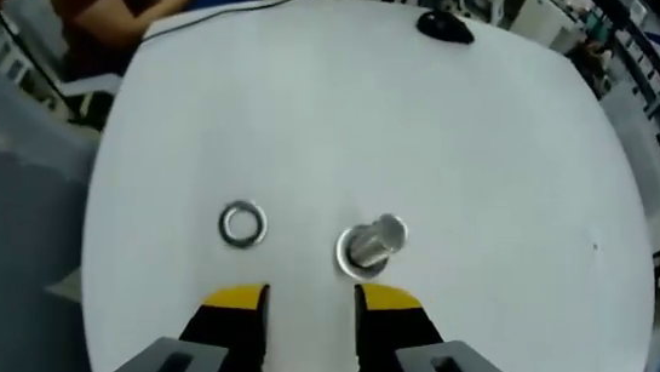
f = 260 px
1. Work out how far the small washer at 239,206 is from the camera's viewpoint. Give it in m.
About 0.19 m
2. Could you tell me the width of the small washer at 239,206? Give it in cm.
About 4 cm
